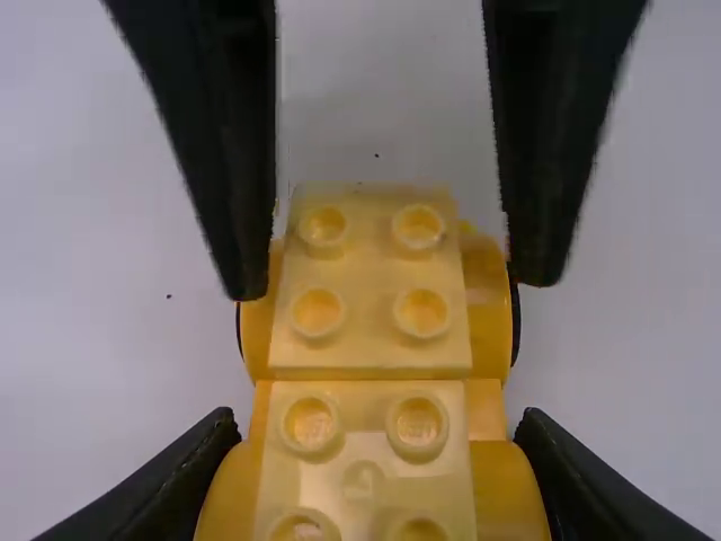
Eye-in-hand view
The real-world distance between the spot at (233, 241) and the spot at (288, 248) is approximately 1.5 cm.
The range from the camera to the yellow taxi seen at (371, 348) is 7.1 cm.
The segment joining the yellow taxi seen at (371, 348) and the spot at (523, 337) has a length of 5.9 cm.
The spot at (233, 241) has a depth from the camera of 6.7 cm.
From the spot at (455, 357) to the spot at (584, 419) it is 5.3 cm.
